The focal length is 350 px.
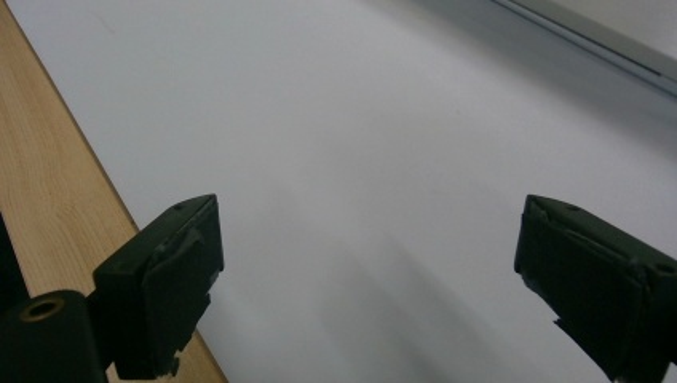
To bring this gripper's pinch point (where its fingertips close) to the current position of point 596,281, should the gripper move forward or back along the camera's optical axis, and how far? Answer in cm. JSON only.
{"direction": "back", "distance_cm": 4.5}

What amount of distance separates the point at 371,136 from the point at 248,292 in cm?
9.4

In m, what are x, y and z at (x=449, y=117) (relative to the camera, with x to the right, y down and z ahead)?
(0.058, -0.039, 0.181)

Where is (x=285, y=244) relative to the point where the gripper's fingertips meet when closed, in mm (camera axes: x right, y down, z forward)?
(-32, 17, 37)

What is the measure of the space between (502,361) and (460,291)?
27 mm

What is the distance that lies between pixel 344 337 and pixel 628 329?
0.090 metres

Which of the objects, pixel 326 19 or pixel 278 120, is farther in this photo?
pixel 326 19

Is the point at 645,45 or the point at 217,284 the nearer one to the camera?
the point at 217,284

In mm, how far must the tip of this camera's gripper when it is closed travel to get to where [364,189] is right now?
50

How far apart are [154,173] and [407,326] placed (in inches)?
5.42

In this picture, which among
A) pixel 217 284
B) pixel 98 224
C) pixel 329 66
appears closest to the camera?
pixel 217 284

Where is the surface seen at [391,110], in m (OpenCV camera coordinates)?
(0.029, -0.043, 0.185)

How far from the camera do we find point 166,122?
187 mm

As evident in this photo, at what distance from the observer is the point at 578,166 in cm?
16.4

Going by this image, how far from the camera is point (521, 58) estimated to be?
0.202m

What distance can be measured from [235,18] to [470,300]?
0.724ft

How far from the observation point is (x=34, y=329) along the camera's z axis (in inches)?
2.10

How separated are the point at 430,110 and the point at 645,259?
0.135 m

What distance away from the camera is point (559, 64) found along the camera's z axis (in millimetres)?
198

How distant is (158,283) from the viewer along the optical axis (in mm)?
64

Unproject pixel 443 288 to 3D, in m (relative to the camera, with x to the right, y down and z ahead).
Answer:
(0.042, 0.039, 0.138)

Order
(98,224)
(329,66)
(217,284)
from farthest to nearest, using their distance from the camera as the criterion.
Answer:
1. (329,66)
2. (98,224)
3. (217,284)

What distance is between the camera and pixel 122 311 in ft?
0.199

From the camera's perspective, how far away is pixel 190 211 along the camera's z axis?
82 mm

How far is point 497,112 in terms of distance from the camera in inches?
7.18

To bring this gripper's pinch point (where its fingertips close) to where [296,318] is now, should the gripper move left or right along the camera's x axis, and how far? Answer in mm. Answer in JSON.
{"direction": "left", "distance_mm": 25}

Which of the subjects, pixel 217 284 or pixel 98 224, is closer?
pixel 217 284
